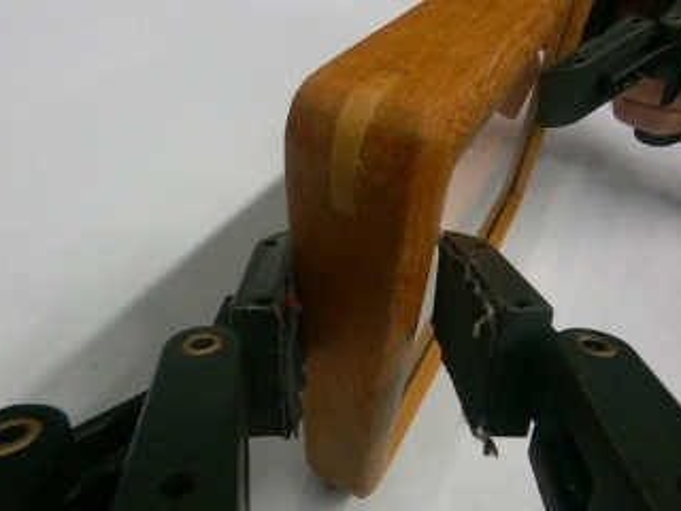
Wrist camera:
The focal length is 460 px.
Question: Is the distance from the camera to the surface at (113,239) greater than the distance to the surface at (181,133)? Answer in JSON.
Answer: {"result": false}

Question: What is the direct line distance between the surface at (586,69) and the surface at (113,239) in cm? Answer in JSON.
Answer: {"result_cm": 17.4}

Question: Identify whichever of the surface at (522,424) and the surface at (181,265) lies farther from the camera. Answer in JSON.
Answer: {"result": "surface at (181,265)"}

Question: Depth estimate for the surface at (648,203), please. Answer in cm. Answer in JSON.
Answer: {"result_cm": 29.0}

